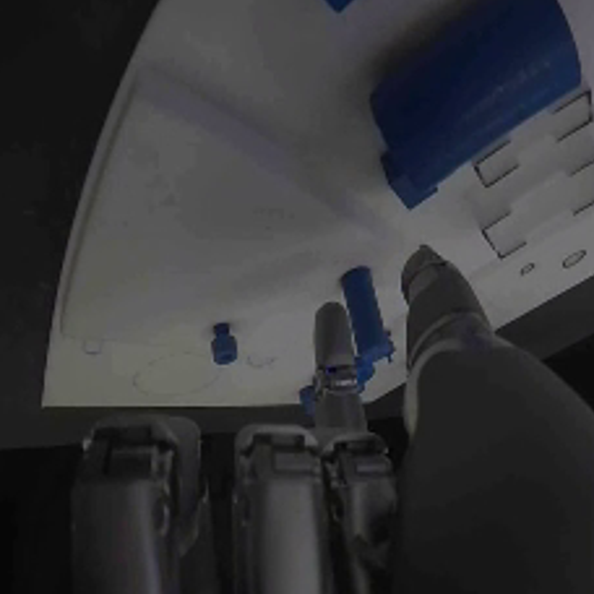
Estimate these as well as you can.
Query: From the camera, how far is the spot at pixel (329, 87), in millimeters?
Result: around 115 millimeters
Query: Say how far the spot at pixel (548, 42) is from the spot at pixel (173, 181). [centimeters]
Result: around 11.5 centimeters
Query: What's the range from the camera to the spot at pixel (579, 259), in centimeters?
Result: around 22.8 centimeters
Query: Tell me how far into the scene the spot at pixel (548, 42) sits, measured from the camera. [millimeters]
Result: around 73 millimeters
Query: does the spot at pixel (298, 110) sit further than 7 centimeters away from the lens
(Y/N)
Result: Y
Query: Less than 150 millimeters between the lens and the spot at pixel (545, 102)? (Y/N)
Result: Y
